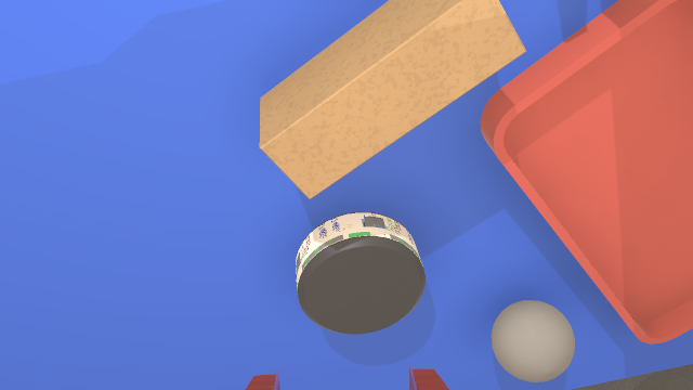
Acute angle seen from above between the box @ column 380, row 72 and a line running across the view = 36°
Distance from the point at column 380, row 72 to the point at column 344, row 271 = 0.14 m
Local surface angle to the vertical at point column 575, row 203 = 90°
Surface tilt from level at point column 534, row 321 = 77°
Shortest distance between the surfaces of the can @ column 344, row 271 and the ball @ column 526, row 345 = 0.07 m
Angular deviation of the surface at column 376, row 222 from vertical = 0°
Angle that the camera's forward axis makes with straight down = 34°
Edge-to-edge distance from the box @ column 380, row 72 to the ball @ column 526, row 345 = 0.20 m
